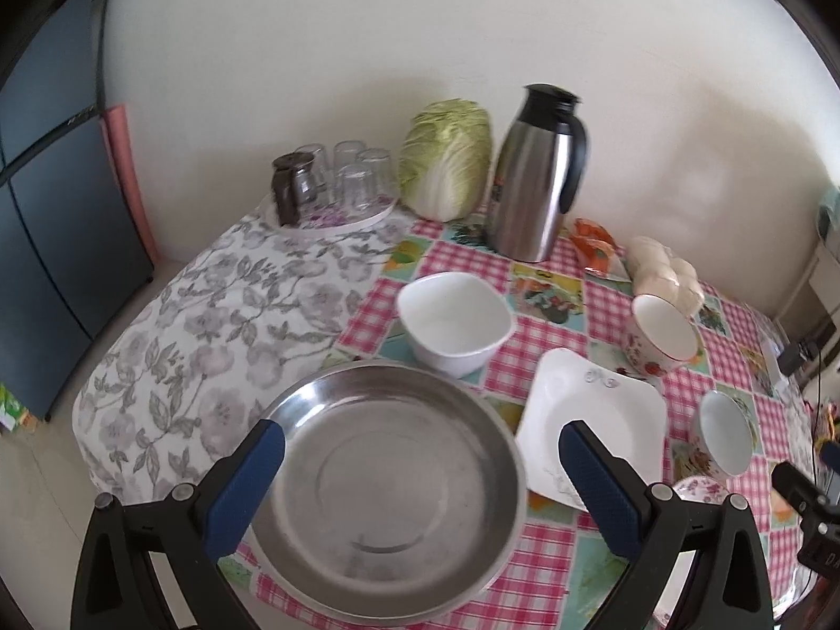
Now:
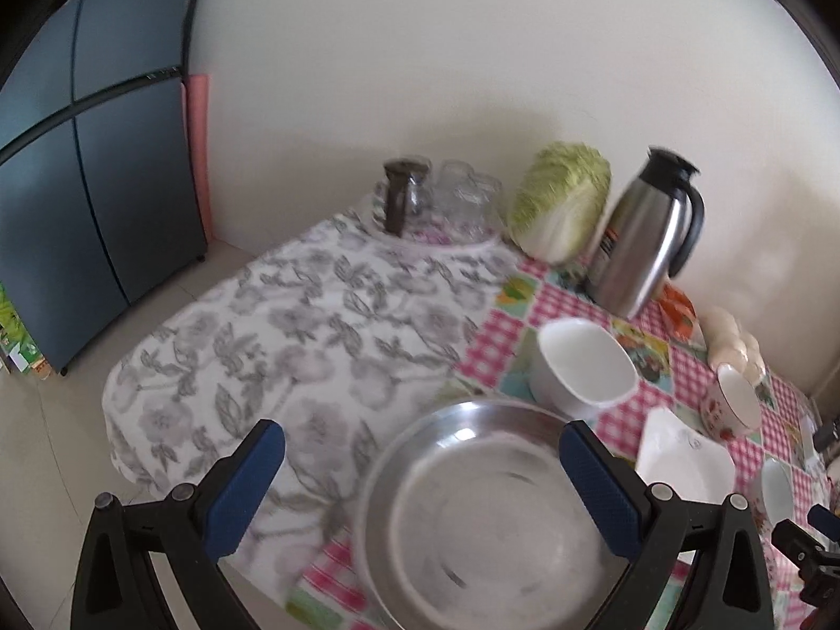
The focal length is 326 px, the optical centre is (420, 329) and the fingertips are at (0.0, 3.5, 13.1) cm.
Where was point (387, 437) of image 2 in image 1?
[268, 410]
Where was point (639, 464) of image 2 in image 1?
[527, 409]
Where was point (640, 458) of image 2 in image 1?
[529, 403]
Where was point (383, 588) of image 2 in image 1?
[270, 544]
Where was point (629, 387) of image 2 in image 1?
[504, 334]
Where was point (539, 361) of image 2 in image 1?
[399, 321]
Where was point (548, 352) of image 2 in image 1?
[406, 311]
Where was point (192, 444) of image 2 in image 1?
[136, 445]
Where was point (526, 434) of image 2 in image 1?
[395, 392]
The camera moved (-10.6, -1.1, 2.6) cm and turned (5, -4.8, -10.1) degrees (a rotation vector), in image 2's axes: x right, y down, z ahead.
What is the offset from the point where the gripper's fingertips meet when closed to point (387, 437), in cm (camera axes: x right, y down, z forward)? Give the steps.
Same point in image 1: (268, 410)
Lens distortion: too large to triangulate
Depth ≈ 27.7 cm
Right of the camera ≈ -2.8 cm
Down from the camera ≈ 9.6 cm
Offset = (right, down, depth) − fingertips = (-2.8, 9.6, 27.7) − (0.0, 3.5, 13.1) = (-2.8, 6.1, 14.6) cm
Between the fingers? no
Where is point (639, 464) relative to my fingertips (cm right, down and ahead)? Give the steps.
Same point in image 1: (527, 409)
Lens distortion: too large to triangulate
Depth ≈ 24.4 cm
Right of the camera ≈ 21.4 cm
Down from the camera ≈ 13.1 cm
Offset = (right, down, depth) − fingertips = (21.4, 13.1, 24.4) − (0.0, 3.5, 13.1) = (21.4, 9.6, 11.3) cm
Between the fingers? no
